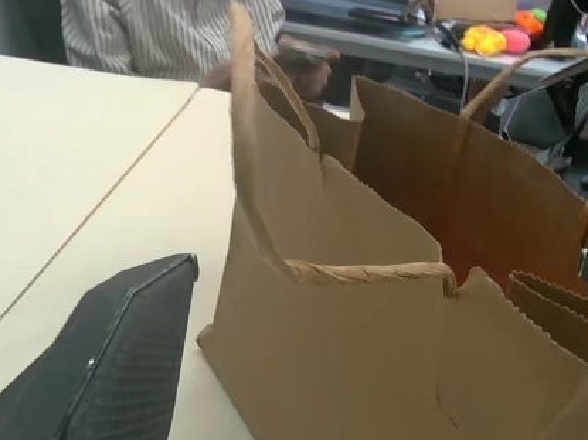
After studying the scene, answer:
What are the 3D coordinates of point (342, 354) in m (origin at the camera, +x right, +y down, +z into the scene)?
(0.017, 0.048, 0.200)

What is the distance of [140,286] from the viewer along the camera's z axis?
8.0cm

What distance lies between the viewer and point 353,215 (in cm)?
17.4

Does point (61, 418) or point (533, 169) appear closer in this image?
point (61, 418)

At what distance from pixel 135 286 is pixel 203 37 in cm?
100.3

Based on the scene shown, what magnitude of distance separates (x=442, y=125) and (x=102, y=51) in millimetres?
844

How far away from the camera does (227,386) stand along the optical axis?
0.308 metres

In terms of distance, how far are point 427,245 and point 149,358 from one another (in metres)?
0.094

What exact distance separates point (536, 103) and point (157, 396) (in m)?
0.267

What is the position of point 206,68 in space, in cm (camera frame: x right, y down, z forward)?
(-15.7, -27.3, 102.3)

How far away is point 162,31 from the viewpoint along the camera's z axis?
983 mm

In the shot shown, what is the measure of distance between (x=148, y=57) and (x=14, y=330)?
73.3 centimetres

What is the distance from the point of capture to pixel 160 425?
0.262ft

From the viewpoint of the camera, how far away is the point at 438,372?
15.4 cm

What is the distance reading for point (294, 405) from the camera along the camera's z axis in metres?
0.242

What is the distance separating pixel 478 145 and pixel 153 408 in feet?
0.647

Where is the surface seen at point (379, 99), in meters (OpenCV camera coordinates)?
(0.040, -0.057, 0.263)

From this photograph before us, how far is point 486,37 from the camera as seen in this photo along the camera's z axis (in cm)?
121.7

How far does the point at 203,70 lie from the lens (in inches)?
40.27
